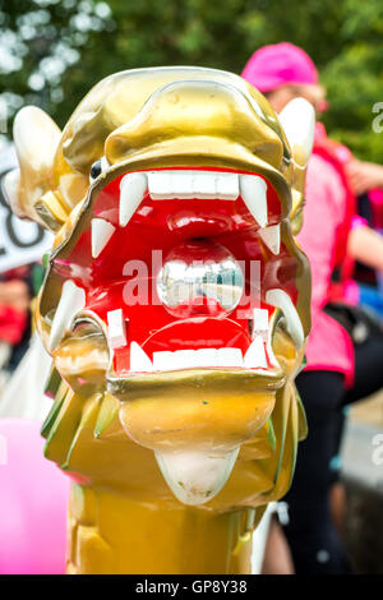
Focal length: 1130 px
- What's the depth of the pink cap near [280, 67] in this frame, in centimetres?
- 309.8 centimetres
